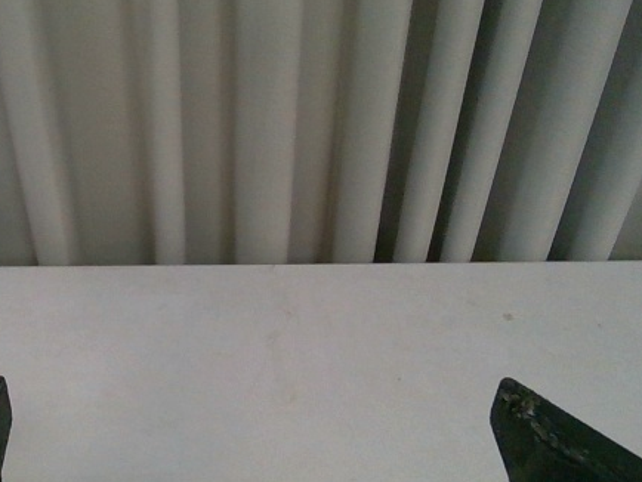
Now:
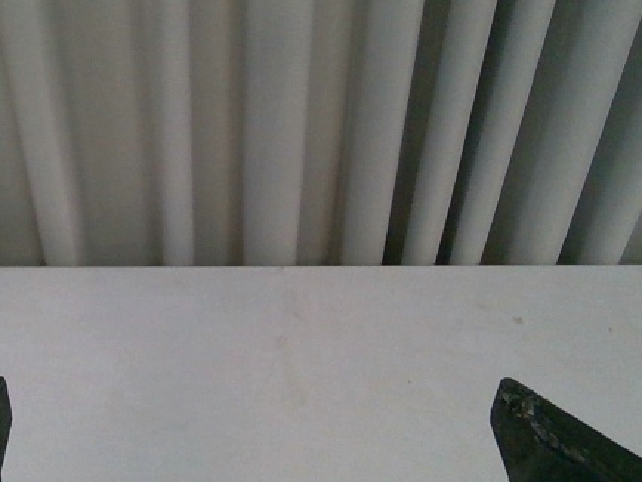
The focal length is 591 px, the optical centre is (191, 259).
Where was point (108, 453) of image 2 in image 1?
[100, 451]
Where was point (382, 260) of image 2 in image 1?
[373, 258]
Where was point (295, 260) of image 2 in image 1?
[286, 258]
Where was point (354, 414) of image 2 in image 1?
[345, 411]
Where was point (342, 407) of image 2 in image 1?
[333, 404]
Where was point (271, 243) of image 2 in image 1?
[263, 241]
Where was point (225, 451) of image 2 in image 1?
[217, 449]
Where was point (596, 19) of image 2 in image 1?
[584, 18]
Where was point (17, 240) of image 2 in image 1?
[8, 239]
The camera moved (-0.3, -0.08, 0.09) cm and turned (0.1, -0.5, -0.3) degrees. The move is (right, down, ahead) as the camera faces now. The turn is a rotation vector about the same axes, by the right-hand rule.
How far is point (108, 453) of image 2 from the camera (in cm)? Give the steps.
In image 1: (100, 451)
Lens distortion: small
Corrected for the turn = (100, 451) rotated by (-0.1, 0.5, 0.3) degrees = (104, 451)
Parallax in x = 104 - 108 = -4 px, too small to triangulate
Depth by eye ≈ 41.9 cm
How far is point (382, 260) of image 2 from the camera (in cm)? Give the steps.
In image 1: (373, 258)
Lens distortion: small
Corrected for the turn = (373, 258) rotated by (-0.1, 0.5, 0.3) degrees = (379, 260)
Parallax in x = 379 - 382 = -3 px, too small to triangulate
Depth by eye ≈ 67.2 cm
